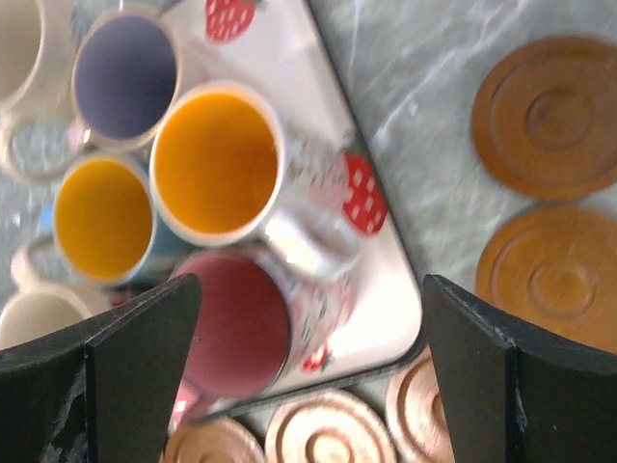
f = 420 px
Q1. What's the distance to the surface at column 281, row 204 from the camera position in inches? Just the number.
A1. 8.8

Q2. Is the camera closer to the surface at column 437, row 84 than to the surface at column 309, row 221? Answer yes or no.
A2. No.

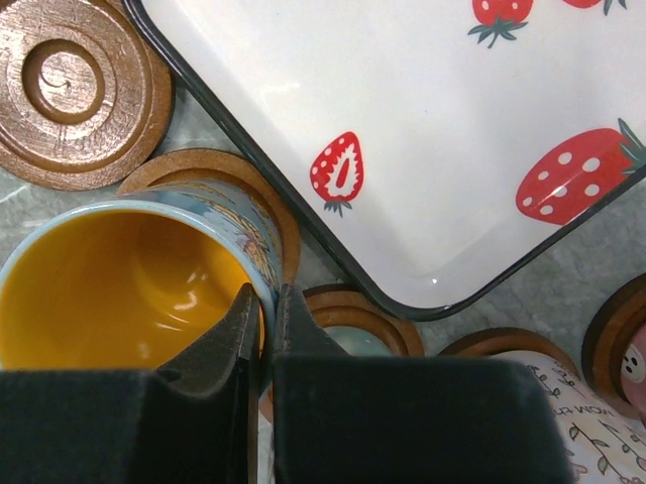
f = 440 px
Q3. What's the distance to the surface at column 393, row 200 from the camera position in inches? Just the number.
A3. 9.9

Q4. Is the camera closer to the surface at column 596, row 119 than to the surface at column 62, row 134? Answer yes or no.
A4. No.

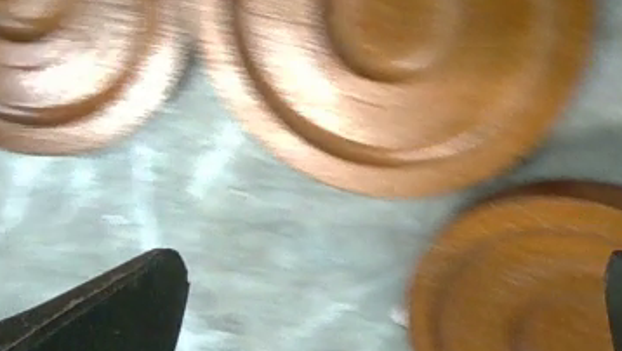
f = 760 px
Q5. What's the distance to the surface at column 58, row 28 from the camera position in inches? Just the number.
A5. 9.1

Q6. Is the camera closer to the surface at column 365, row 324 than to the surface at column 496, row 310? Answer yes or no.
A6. No.

